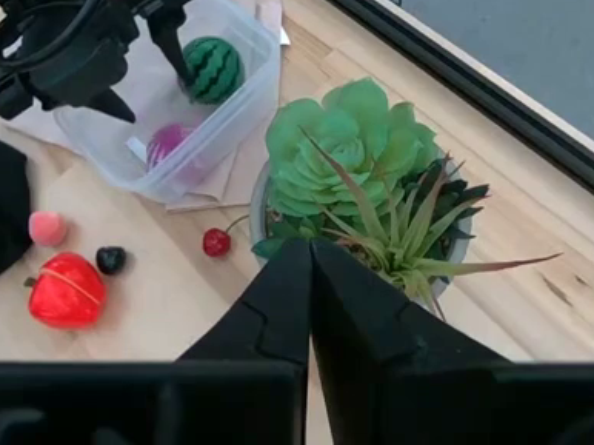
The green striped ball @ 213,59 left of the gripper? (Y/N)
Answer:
Y
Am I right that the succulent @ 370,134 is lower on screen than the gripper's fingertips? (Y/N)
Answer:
N
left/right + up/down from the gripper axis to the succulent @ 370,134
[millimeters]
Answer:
Right 47 mm, down 23 mm
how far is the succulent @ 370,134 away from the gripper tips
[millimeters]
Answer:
About 183 mm
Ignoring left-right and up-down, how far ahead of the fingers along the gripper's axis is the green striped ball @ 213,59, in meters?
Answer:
About 0.340 m
